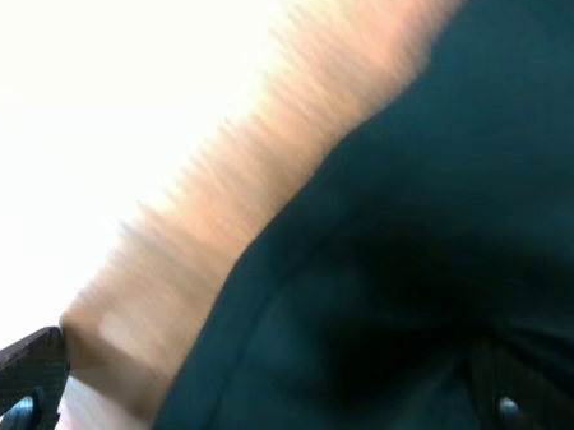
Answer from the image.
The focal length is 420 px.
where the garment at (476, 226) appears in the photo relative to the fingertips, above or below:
Above.
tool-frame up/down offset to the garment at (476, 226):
Up 1.1 inches.
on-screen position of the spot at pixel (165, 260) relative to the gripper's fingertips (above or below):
Above.
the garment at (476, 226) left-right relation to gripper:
Right.
